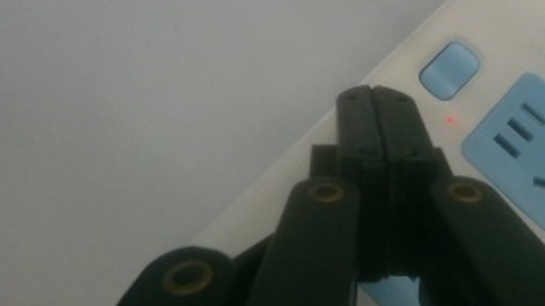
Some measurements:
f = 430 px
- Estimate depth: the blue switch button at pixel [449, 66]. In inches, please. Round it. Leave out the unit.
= 5
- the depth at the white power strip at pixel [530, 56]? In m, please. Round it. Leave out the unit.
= 0.13
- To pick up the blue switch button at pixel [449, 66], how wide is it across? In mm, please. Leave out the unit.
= 11
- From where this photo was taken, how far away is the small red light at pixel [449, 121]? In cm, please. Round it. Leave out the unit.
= 12
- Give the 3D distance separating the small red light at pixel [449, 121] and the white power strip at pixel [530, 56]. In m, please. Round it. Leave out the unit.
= 0.03
